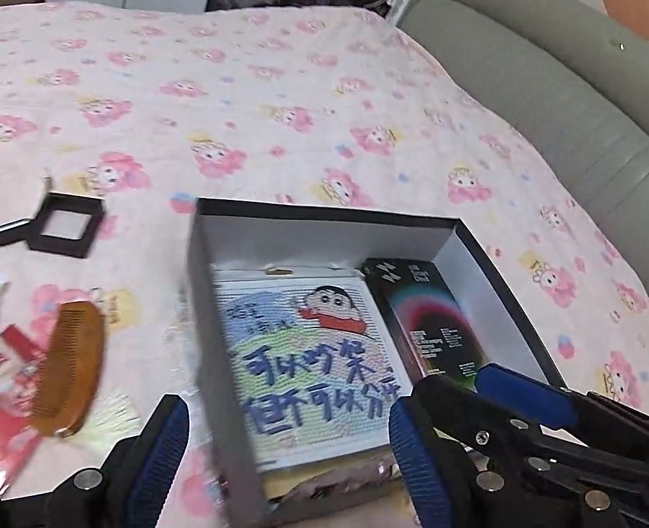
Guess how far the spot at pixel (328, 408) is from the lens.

11.4 inches

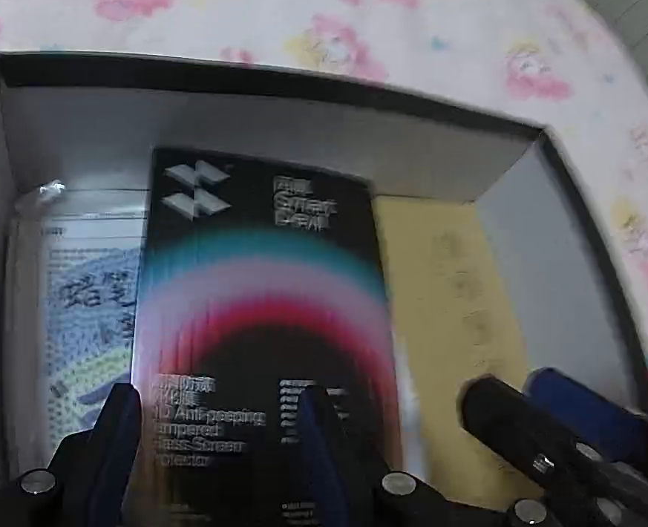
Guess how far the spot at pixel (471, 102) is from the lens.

15.3 inches

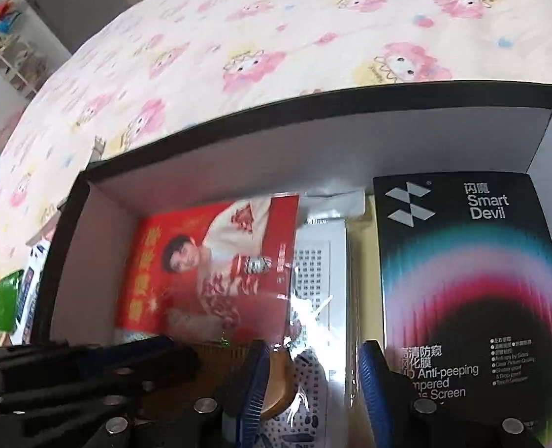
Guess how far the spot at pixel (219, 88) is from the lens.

11.2 inches

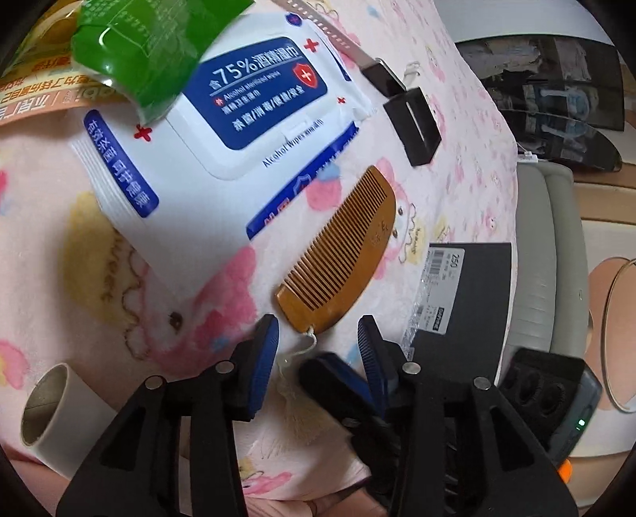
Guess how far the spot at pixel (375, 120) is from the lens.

6.7 inches

